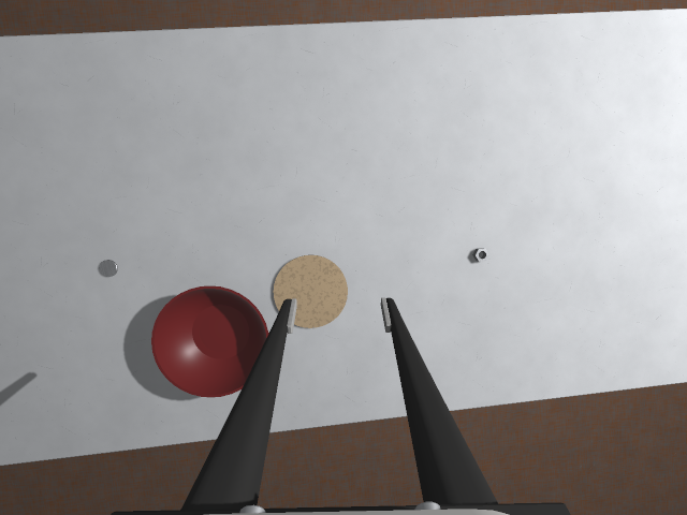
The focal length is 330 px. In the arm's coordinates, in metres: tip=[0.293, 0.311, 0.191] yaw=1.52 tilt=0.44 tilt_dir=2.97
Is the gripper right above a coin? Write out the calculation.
Coin: at (107, 268)
Spot straight below the gripper: (326, 254)
Offset right in the image ≈ -0.263 m
Offset up in the image ≈ -0.014 m
Image right, in the arm's axes = (cos(yaw), sin(yaw)) = (cos(1.52), sin(1.52)) = (0.051, 0.999)
Image up, in the arm's axes = (-sin(yaw), cos(yaw)) = (-0.999, 0.051)
Move = offset right · image right + offset up · image up = -0.263 · (0.051, 0.999) + (-0.014) · (-0.999, 0.051) = (0.001, -0.263) m
Goal = tip + move = (0.293, 0.311) + (0.001, -0.263) = (0.294, 0.048) m
Length of the move = √(0.001² + (-0.263)²) = 0.263 m
Lined up (within 0.02 m)? 0.263 ≥ 0.02, so no
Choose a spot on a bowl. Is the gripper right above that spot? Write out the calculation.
Bowl: at (208, 340)
Spot straight below the gripper: (326, 254)
Offset right in the image ≈ -0.148 m
Offset up in the image ≈ -0.107 m
Image right, in the arm's axes = (cos(yaw), sin(yaw)) = (cos(1.52), sin(1.52)) = (0.051, 0.999)
Image up, in the arm's axes = (-sin(yaw), cos(yaw)) = (-0.999, 0.051)
Move = offset right · image right + offset up · image up = -0.148 · (0.051, 0.999) + (-0.107) · (-0.999, 0.051) = (0.099, -0.153) m
Goal = tip + move = (0.293, 0.311) + (0.099, -0.153) = (0.392, 0.158) m
Length of the move = √(0.099² + (-0.153)²) = 0.182 m
Lined up (within 0.02 m)? 0.182 ≥ 0.02, so no
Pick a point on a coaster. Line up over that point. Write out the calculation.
Coaster: at (311, 290)
Spot straight below the gripper: (326, 254)
Offset right in the image ≈ -0.019 m
Offset up in the image ≈ -0.045 m
Image right, in the arm's axes = (cos(yaw), sin(yaw)) = (cos(1.52), sin(1.52)) = (0.051, 0.999)
Image up, in the arm's axes = (-sin(yaw), cos(yaw)) = (-0.999, 0.051)
Move = offset right · image right + offset up · image up = -0.019 · (0.051, 0.999) + (-0.045) · (-0.999, 0.051) = (0.044, -0.021) m
Goal = tip + move = (0.293, 0.311) + (0.044, -0.021) = (0.337, 0.290) m
Length of the move = √(0.044² + (-0.021)²) = 0.049 m
Lined up before the move (within 0.02 m)? 0.049 ≥ 0.02, so no
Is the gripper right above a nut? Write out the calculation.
Nut: at (484, 254)
Spot straight below the gripper: (326, 254)
Offset right in the image ≈ 0.204 m
Offset up in the image ≈ -0.003 m
Image right, in the arm's axes = (cos(yaw), sin(yaw)) = (cos(1.52), sin(1.52)) = (0.051, 0.999)
Image up, in the arm's axes = (-sin(yaw), cos(yaw)) = (-0.999, 0.051)
Move = offset right · image right + offset up · image up = 0.204 · (0.051, 0.999) + (-0.003) · (-0.999, 0.051) = (0.013, 0.204) m
Goal = tip + move = (0.293, 0.311) + (0.013, 0.204) = (0.306, 0.515) m
Length of the move = √(0.013² + 0.204²) = 0.204 m
Lined up (within 0.02 m)? 0.204 ≥ 0.02, so no
